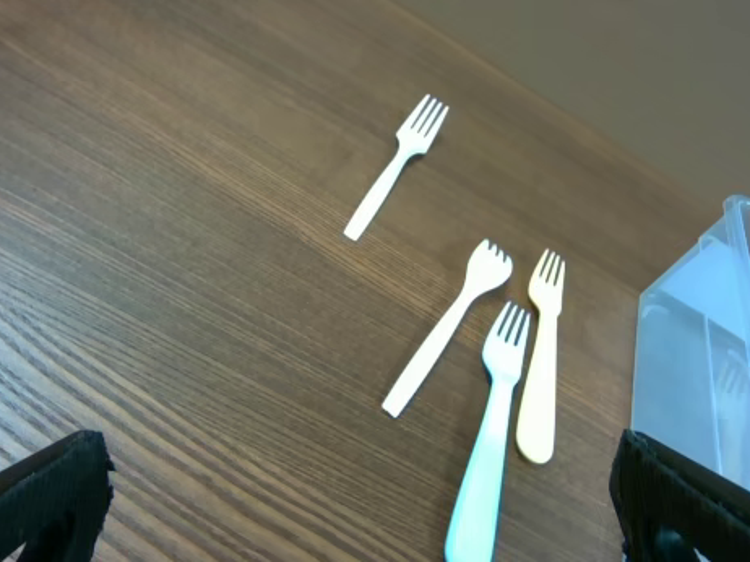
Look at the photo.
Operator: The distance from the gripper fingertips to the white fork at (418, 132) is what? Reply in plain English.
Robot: The white fork at (418, 132) is 353 mm away.
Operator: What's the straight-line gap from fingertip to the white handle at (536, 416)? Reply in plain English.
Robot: My estimate: 217 mm.
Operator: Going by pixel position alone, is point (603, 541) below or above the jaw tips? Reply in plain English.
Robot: Point (603, 541) appears below the jaw tips in the shot.
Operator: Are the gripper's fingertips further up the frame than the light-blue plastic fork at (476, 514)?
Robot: Yes.
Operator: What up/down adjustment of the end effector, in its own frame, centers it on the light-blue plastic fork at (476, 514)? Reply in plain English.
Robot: Approximately 129 mm down.
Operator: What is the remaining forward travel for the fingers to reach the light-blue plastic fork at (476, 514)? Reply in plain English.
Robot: Roughly 93 mm ahead of the tips.
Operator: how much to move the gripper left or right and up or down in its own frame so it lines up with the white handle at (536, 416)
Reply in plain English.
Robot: Go 95 mm right and 124 mm down.
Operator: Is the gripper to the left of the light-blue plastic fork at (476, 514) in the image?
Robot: yes
